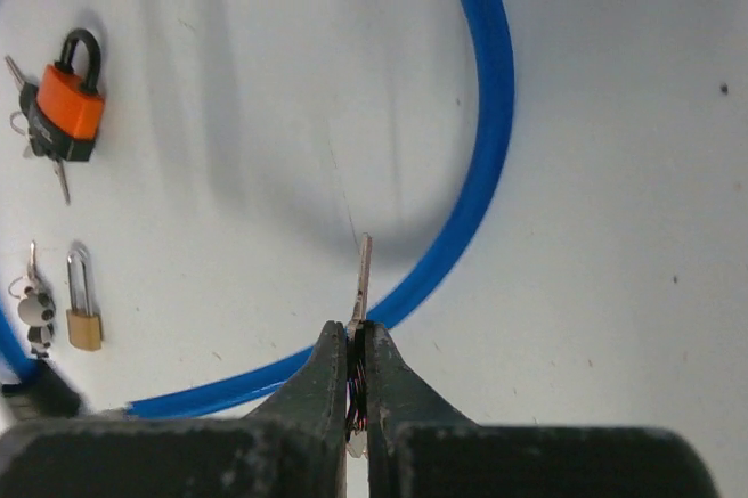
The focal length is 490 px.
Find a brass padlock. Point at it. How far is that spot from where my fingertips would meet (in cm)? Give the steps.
Where the fingertips would meet: pixel (359, 332), depth ≈ 14.9 cm
Brass padlock: pixel (83, 316), depth ≈ 35.2 cm
Forward = object depth - fingertip depth = 35.2 - 14.9 = 20.3 cm
Right of the fingertips ≈ -19.9 cm
Down from the fingertips ≈ 1.2 cm
Total distance = √(forward² + right² + down²) = √(20.3² + (-19.9)² + 1.2²) = 28.5 cm
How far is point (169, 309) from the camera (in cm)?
31.2
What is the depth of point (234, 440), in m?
0.03
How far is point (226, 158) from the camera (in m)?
0.26
